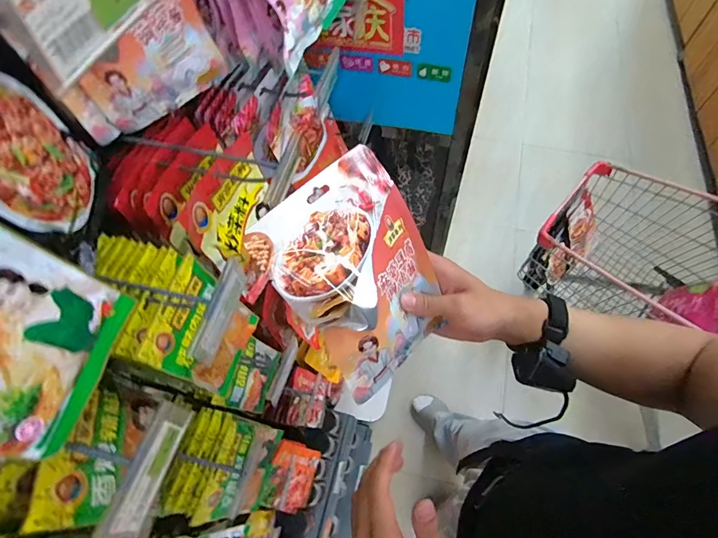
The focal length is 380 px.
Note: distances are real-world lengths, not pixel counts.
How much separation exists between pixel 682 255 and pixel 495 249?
71.3 centimetres

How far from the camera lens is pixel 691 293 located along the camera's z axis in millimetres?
967

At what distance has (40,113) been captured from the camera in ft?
1.275

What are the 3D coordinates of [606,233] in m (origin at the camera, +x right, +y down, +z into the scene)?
(0.805, -0.114, 1.180)

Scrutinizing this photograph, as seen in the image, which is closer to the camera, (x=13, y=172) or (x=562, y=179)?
(x=13, y=172)

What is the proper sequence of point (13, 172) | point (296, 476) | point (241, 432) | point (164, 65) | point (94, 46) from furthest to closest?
point (296, 476), point (241, 432), point (164, 65), point (13, 172), point (94, 46)

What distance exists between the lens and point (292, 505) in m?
0.819

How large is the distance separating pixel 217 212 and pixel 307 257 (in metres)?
0.286

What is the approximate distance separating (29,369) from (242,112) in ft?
1.406

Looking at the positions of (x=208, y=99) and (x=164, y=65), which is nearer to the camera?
(x=164, y=65)

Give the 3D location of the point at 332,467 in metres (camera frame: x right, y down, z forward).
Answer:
(-0.067, 0.543, 1.027)

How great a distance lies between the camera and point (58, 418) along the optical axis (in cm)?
27.3

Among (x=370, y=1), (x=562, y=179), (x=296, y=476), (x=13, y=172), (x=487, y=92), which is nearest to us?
(x=13, y=172)

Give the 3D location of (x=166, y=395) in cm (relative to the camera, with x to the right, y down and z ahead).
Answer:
(-26.3, 17.6, 54.3)

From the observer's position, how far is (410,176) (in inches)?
42.23

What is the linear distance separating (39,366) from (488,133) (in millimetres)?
2025

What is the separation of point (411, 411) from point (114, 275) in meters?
1.207

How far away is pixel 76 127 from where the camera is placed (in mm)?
430

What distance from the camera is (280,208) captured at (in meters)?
0.291

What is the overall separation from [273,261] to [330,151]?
1.578 ft

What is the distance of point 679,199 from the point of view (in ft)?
3.178

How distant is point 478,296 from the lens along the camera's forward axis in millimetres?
357

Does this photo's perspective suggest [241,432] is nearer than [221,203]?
No
